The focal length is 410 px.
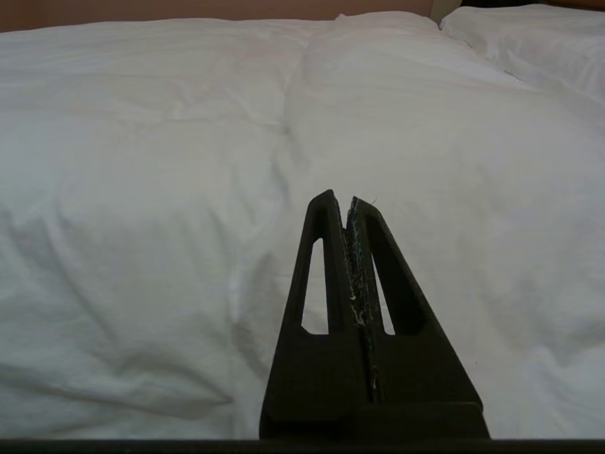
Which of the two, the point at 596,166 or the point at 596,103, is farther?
the point at 596,103

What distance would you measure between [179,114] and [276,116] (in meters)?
0.153

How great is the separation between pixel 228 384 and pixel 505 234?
30.6 centimetres

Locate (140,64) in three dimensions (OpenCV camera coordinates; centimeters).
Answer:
(-38.3, -38.5, 96.6)

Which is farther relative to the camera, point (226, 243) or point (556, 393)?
point (226, 243)

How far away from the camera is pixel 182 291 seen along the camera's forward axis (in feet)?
1.391

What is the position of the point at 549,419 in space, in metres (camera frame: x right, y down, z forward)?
(0.184, 0.144, 0.293)

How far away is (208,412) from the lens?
0.444 meters

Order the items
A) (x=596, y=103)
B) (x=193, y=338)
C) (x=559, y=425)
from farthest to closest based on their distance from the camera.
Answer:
1. (x=596, y=103)
2. (x=193, y=338)
3. (x=559, y=425)

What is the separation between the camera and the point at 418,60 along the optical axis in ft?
1.866

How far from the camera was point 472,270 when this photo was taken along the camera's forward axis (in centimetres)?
32.9

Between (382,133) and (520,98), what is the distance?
7.44 inches

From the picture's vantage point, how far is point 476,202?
0.348 meters

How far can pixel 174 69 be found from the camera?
90.7 centimetres

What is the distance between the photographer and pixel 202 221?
43.0 cm

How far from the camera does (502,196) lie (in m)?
0.351

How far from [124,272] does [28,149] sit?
0.737ft

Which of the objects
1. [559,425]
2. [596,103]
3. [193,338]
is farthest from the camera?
[596,103]

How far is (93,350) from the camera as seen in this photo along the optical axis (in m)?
0.445

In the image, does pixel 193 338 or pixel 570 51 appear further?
pixel 570 51

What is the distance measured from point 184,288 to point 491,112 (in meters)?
0.370

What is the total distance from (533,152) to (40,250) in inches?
20.48

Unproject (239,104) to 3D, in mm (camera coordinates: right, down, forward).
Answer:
(-100, -193, 642)
